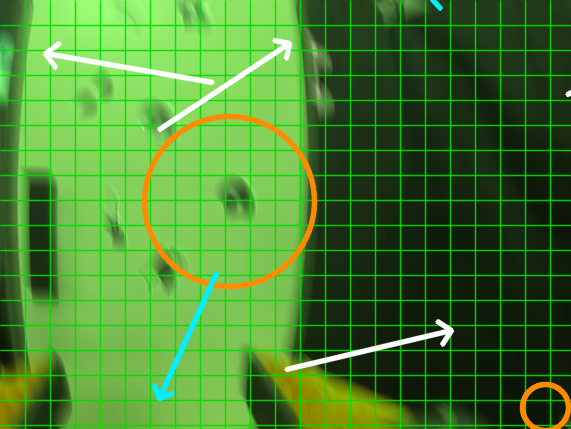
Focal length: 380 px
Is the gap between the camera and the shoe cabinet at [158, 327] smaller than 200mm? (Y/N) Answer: N
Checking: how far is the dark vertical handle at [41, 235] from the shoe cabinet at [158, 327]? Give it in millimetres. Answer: 186mm
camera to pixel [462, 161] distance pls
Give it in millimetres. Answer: 1133mm
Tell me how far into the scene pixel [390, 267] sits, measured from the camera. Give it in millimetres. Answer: 1268mm
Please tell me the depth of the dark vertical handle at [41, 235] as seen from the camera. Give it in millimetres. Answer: 324mm
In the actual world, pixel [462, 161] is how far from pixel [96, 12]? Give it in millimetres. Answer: 1117mm
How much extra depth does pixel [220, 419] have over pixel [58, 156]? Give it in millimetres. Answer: 138mm
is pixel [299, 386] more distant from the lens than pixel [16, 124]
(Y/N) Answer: N
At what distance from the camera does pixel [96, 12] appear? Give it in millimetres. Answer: 347mm
